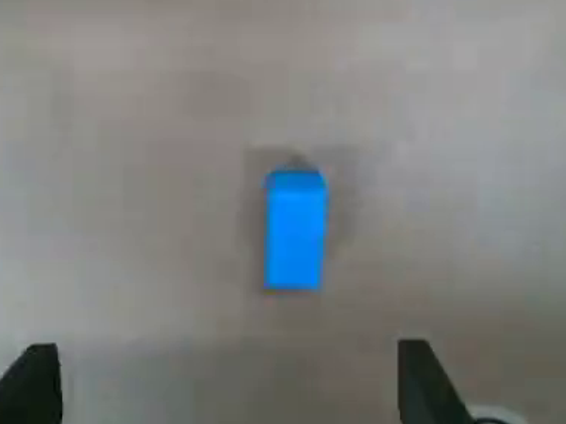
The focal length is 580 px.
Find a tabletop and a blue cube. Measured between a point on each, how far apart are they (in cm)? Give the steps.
Tabletop: at (531, 6), depth ≈ 21.2 cm
Blue cube: at (295, 227), depth ≈ 20.8 cm
Offset across the image ≈ 12.0 cm
Depth offset = 21.2 − 20.8 = 0.4 cm
Straight-line distance = √(offset across the image² + depth offset²) = √(12.0² + 0.4²) = 12.0 cm
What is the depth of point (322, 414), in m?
0.264
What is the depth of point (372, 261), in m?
0.241
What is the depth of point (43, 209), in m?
0.227
